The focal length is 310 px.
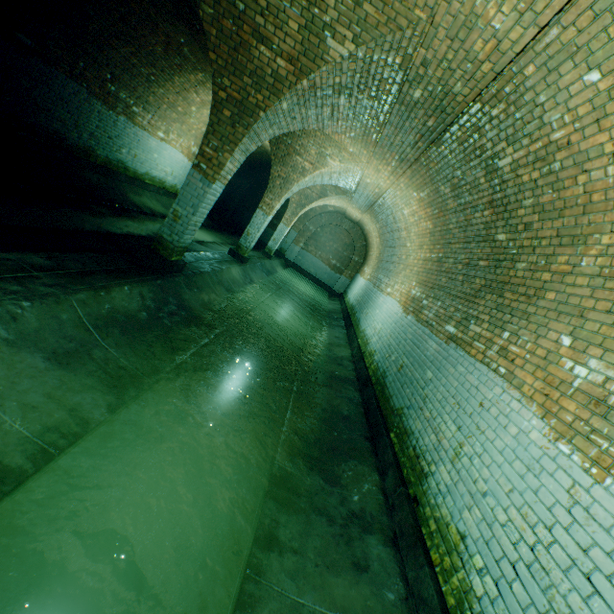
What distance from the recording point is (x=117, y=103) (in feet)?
28.4

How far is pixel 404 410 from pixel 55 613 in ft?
13.6

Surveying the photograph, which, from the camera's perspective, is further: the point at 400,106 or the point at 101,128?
the point at 101,128

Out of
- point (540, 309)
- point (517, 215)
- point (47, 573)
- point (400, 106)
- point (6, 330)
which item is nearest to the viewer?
point (47, 573)

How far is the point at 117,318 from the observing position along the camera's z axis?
12.7ft

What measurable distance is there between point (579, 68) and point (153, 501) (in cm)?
488

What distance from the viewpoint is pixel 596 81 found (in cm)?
239

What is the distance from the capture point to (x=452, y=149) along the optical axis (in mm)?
4746

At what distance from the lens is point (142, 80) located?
8.72m

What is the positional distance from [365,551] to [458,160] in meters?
5.29

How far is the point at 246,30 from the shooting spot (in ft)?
13.7

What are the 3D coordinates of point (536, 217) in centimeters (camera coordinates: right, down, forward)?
(261, -102, 349)

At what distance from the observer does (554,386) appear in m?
2.65

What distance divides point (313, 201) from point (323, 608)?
552 inches

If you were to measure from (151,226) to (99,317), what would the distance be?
6.93m

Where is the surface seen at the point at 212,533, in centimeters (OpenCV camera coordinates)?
(-79, 189, 255)

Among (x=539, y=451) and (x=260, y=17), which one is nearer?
(x=539, y=451)

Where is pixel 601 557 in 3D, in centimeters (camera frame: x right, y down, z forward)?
(170, 145, 177)

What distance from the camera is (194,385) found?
13.4ft

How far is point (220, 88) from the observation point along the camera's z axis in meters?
4.77

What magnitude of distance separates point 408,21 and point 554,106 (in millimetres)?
1686

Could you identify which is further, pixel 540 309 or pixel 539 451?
pixel 540 309

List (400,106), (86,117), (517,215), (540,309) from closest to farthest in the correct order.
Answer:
(540,309) → (517,215) → (400,106) → (86,117)
